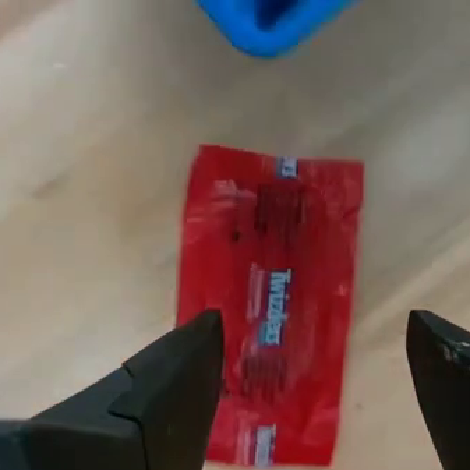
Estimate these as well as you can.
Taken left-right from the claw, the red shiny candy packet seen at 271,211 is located 1.3 centimetres left.
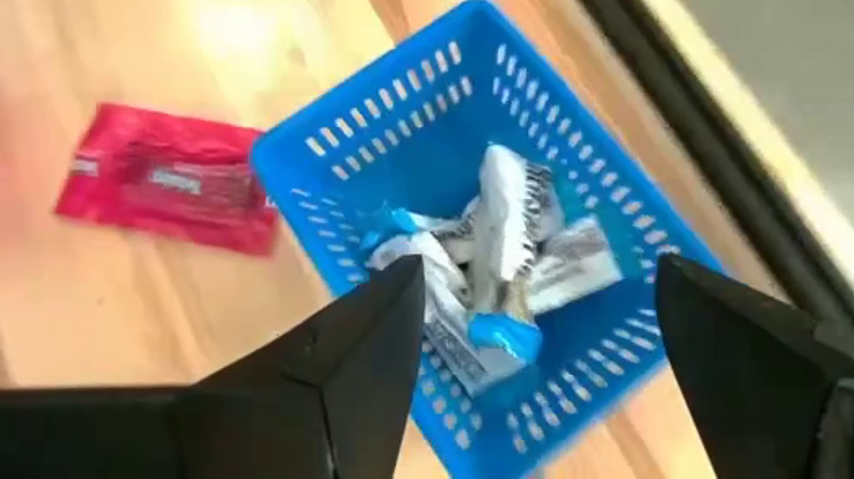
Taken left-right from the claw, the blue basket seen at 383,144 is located 6.3 centimetres left.
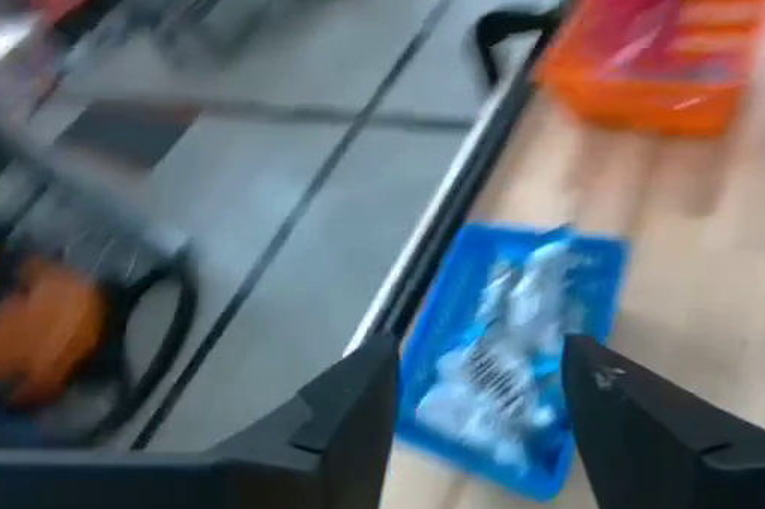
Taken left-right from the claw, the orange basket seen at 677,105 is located 16.3 centimetres right.
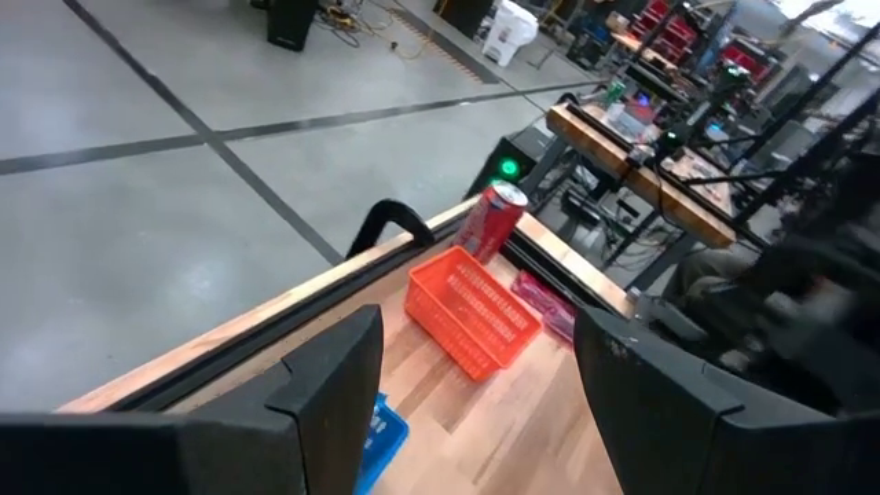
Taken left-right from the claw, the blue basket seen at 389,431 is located 5.5 centimetres left.
